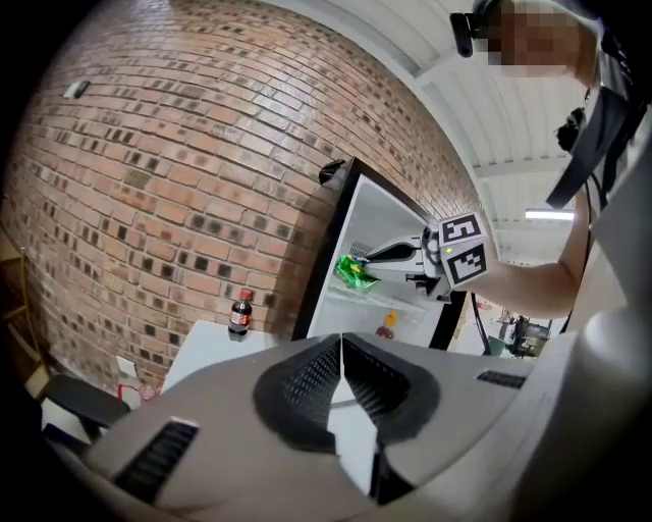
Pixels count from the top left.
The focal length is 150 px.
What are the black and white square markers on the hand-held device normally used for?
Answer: They are normally used so a camera can track the device's position and orientation.
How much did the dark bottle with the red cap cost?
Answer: Can't tell from the photo.
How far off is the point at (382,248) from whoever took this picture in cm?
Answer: roughly 27.4cm
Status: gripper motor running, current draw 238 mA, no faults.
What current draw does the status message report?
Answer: 238 mA
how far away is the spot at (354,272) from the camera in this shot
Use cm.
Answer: roughly 26.2cm
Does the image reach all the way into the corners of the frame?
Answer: No, the wide-angle view leaves the corners dark.
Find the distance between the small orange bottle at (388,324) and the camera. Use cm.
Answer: roughly 41.7cm
